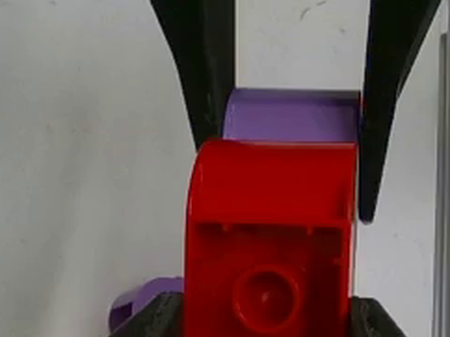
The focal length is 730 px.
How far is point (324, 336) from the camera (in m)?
0.14
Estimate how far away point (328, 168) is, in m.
0.15
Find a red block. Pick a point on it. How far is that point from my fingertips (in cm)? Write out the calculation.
Where the fingertips would meet: at (266, 313), depth ~ 14.9 cm
Red block: at (266, 274), depth ~ 14.2 cm
Ahead = object depth - fingertip depth = 14.2 - 14.9 = -0.7 cm
Right of the fingertips ~ 0.0 cm
Down from the fingertips ~ -0.8 cm
Distance = sqrt(ahead**2 + right**2 + down**2) = sqrt((-0.7)**2 + 0.0**2 + (-0.8)**2) = 1.1 cm
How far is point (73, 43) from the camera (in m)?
0.42
